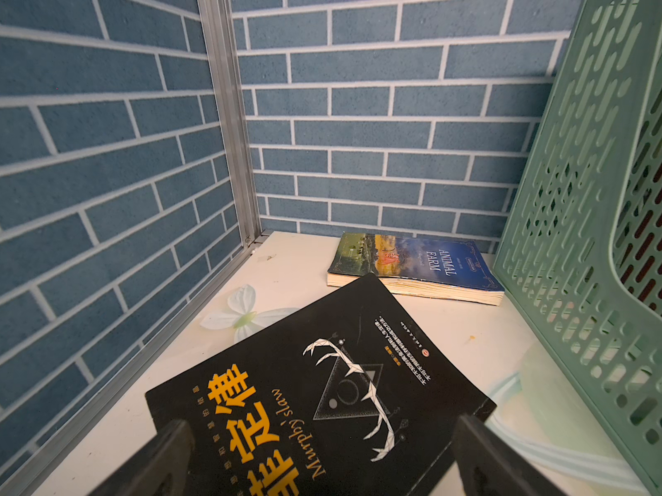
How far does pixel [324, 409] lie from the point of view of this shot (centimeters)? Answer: That's 18.7 cm.
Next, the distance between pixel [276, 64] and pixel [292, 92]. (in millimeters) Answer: Around 44 mm.
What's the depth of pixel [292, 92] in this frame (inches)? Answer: Maybe 18.2 in.
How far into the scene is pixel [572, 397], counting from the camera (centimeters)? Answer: Its depth is about 23.6 cm.
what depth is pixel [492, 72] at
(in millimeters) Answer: Roughly 391 mm from the viewpoint.
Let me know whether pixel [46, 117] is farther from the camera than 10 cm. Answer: Yes
